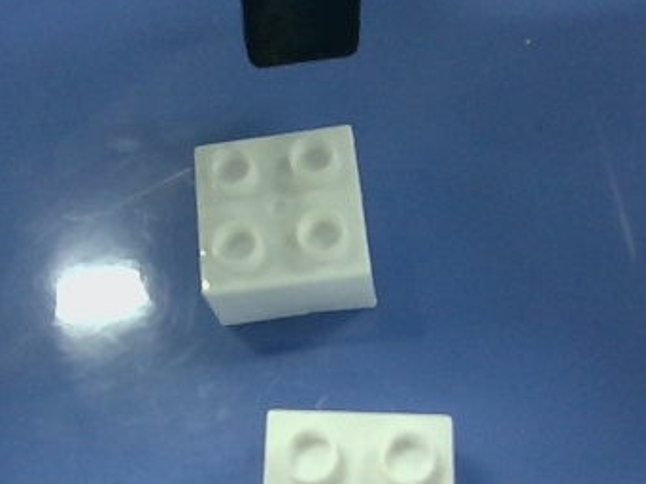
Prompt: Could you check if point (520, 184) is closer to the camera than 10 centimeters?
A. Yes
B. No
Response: B. No

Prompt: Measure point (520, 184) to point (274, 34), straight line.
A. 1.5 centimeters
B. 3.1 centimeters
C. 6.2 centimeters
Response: C. 6.2 centimeters

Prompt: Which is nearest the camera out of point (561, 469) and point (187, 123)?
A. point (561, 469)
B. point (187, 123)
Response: A. point (561, 469)

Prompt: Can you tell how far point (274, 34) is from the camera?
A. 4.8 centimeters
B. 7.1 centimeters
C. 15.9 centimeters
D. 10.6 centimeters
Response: C. 15.9 centimeters

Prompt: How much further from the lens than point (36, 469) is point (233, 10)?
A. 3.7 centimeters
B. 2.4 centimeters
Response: A. 3.7 centimeters

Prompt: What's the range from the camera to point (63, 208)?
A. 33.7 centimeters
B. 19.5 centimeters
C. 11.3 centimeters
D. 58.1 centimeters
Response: B. 19.5 centimeters

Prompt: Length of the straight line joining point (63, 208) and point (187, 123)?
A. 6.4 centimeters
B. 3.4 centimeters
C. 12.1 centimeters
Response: B. 3.4 centimeters

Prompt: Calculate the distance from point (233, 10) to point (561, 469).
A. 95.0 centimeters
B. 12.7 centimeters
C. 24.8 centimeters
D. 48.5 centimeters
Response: B. 12.7 centimeters

